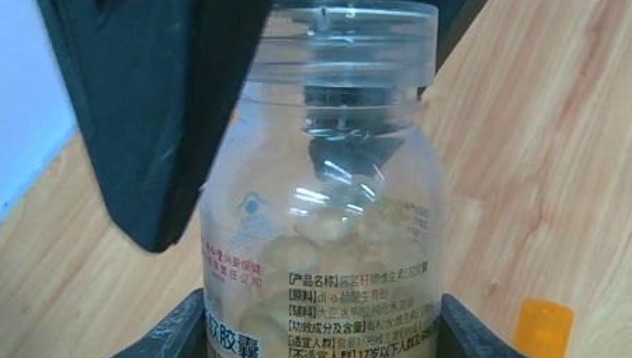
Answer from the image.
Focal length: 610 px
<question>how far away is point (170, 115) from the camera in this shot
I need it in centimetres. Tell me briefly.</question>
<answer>Measured from the camera, point (170, 115) is 8.1 cm away.</answer>
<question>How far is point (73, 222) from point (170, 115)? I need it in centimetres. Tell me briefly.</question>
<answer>Point (73, 222) and point (170, 115) are 50.5 cm apart.</answer>
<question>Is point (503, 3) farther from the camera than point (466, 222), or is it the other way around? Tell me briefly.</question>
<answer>Looking at point (503, 3) and point (466, 222), the one further back is point (503, 3).</answer>
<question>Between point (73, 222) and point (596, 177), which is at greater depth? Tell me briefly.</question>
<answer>Given point (73, 222) and point (596, 177), the farther one from the lens is point (73, 222).</answer>
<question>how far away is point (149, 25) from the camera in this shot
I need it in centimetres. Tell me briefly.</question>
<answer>Point (149, 25) has a depth from the camera of 7.8 cm.</answer>
